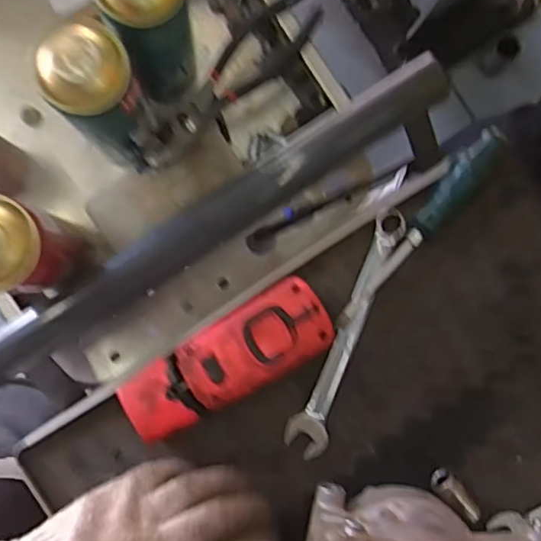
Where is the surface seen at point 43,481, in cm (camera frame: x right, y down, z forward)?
(-17.0, 15.9, 43.7)

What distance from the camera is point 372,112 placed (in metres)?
0.491

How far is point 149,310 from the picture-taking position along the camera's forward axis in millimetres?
547

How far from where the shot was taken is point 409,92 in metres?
0.483

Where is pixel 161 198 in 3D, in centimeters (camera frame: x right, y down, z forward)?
(-9.7, -6.4, 51.7)

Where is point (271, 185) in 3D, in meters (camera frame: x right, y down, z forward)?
(0.001, -0.074, 0.507)

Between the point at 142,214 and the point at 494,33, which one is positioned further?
the point at 494,33

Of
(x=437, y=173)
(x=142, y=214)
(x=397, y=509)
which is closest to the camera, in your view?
(x=397, y=509)

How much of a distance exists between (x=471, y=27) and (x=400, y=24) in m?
0.179

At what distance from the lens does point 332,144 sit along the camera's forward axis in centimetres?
50.3

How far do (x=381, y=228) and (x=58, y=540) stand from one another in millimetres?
306

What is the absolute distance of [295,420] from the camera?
454 millimetres

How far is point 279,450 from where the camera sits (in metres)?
0.457

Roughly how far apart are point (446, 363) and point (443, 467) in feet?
0.272

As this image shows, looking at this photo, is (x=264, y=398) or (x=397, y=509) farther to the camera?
(x=264, y=398)

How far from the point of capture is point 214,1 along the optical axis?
0.548 metres

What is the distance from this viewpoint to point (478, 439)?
1.531 feet

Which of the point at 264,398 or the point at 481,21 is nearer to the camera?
the point at 264,398

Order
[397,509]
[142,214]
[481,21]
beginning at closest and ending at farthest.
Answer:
1. [397,509]
2. [142,214]
3. [481,21]

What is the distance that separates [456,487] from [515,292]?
0.525 ft

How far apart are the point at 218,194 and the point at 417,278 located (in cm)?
17.8

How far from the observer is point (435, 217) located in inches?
17.37

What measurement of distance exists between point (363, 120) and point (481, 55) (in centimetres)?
96.0
